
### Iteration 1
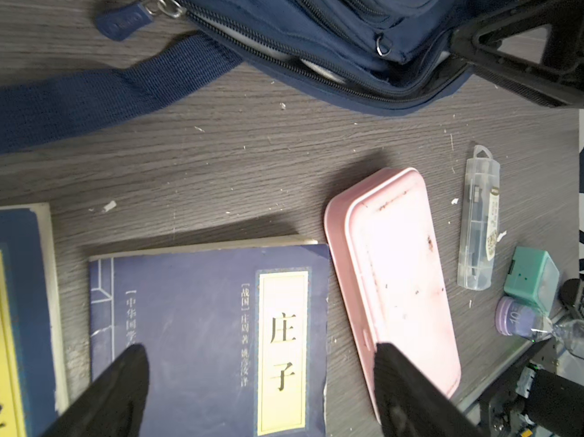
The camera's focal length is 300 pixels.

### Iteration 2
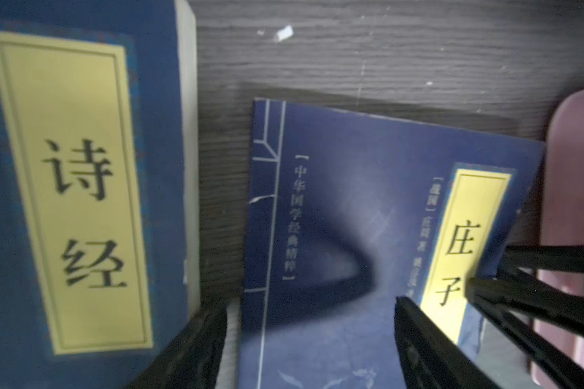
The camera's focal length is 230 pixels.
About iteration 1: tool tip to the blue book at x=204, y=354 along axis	2 in
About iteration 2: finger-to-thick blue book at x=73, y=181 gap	3 in
